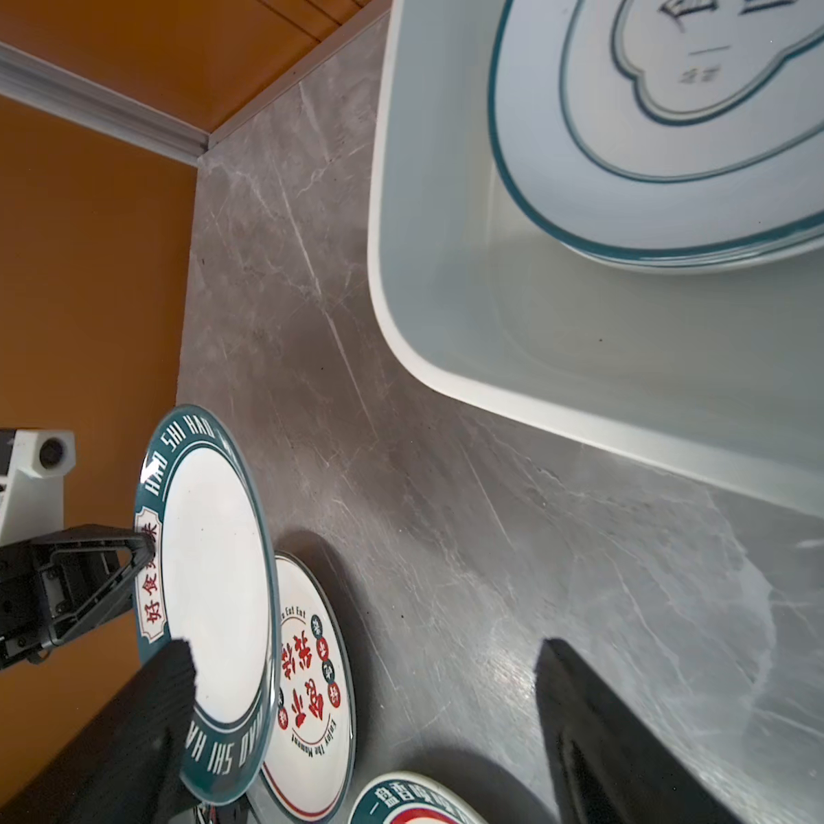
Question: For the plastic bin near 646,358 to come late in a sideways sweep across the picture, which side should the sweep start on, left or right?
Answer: left

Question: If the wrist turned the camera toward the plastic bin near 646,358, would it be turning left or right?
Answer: right

